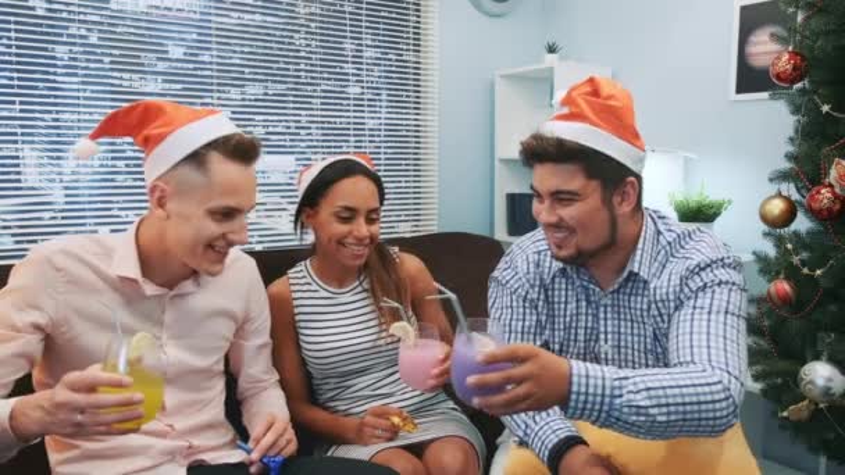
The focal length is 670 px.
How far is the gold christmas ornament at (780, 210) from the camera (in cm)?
223.8
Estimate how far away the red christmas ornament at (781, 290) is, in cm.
225.0
